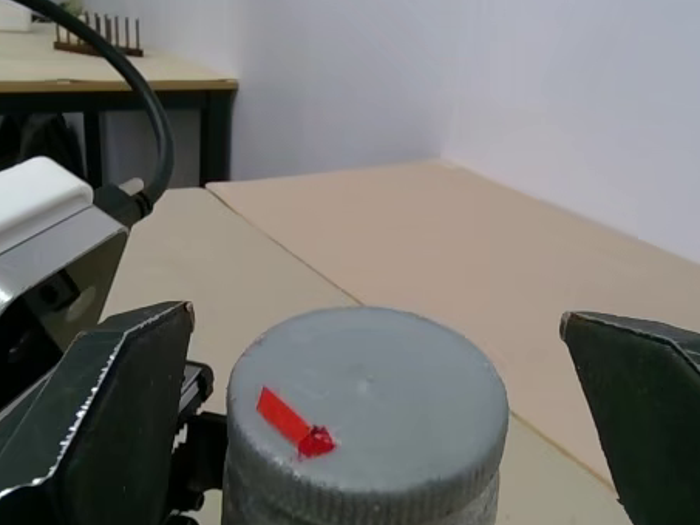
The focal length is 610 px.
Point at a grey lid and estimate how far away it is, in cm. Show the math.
Location: (408, 399)
Edges: (229, 418), (507, 418)
Size in the image = 507 - 229 = 278 px
Physical size ≈ 4.5 cm
Depth = focal length * physical size / size in the image = 610 * 4.5 / 278 = 9.9 cm
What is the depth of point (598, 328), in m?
0.093
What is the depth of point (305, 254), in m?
0.557
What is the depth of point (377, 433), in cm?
9.0
